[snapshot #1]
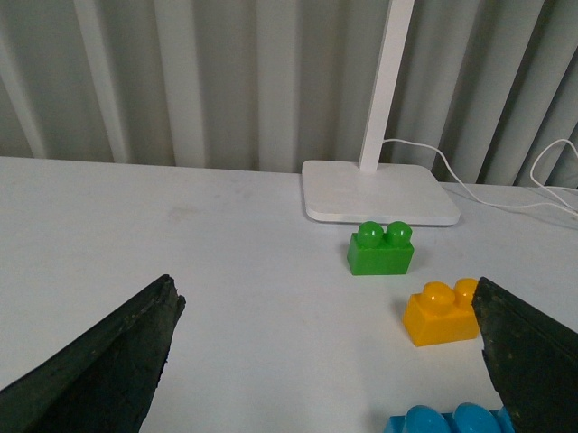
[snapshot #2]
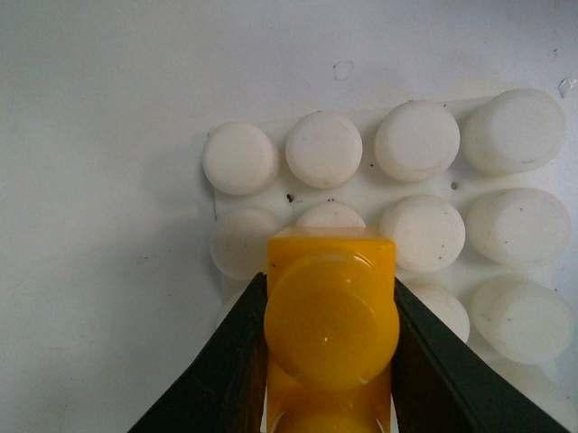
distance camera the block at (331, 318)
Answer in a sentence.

Its depth is about 7.0 cm.

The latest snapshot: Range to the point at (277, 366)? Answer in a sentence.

It's 8.1 cm away.

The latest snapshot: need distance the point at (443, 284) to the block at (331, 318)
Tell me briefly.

Estimated: 7.8 cm.

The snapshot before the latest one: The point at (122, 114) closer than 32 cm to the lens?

No

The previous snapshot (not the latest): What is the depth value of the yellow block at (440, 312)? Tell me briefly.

Depth: 30.9 cm.

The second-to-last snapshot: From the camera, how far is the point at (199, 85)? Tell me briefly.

57.8 cm, roughly.

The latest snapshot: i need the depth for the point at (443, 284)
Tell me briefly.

Looks like 13.1 cm.

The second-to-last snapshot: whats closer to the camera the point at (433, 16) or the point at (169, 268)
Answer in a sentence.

It's the point at (169, 268).

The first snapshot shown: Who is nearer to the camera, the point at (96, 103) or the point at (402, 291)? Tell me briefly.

The point at (402, 291), by the look of it.

